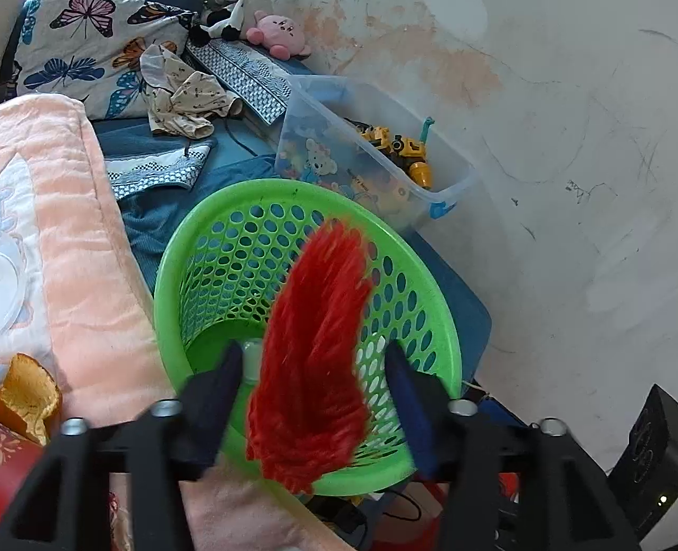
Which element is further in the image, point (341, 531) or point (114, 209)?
point (341, 531)

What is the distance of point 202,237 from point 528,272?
80.3 cm

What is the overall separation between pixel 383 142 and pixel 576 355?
78.7cm

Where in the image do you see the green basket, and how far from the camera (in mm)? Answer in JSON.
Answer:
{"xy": [187, 244], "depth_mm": 204}

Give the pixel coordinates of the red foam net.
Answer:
(313, 354)

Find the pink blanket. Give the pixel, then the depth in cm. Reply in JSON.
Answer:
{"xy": [65, 201], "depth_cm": 19.0}

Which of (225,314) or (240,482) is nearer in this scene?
(240,482)

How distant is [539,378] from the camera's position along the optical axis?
2.732ft

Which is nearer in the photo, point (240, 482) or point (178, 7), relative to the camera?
point (240, 482)

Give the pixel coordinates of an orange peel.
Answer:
(26, 394)

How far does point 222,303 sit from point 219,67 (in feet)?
2.798

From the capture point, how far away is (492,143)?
0.690 meters

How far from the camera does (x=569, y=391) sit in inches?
30.49

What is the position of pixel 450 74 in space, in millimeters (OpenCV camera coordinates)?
(293, -498, 671)

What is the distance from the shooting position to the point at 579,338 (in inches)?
28.07

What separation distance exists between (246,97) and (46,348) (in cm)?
86.9

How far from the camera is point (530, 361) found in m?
0.835

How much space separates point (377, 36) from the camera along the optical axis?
0.730 meters

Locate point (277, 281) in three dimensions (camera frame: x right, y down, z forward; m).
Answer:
(-0.075, 0.007, 0.390)

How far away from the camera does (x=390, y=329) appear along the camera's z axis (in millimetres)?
360

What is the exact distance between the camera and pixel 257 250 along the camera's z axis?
1.109ft
